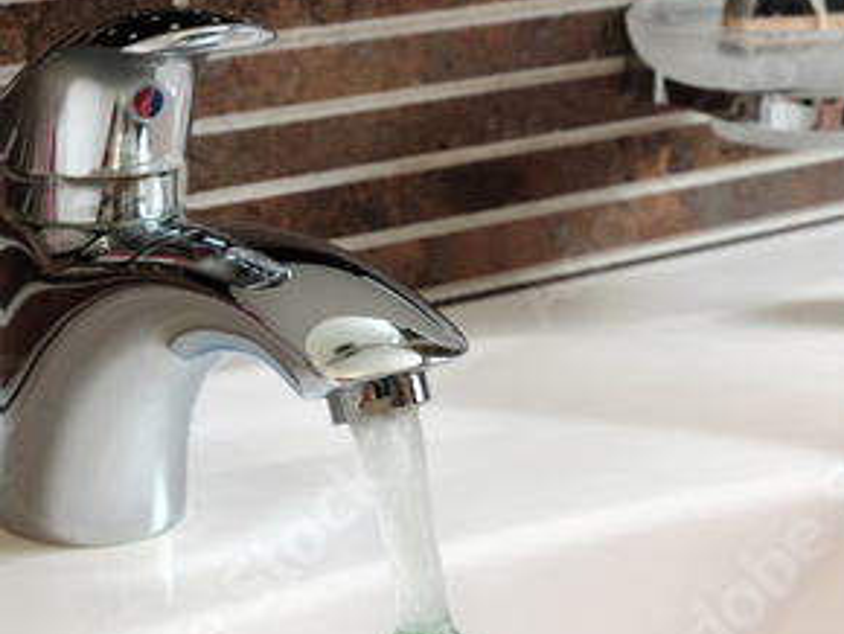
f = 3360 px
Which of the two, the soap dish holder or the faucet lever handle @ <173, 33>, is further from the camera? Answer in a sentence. That's the soap dish holder.
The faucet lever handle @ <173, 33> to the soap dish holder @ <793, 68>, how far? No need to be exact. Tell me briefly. Estimated: 27 cm.
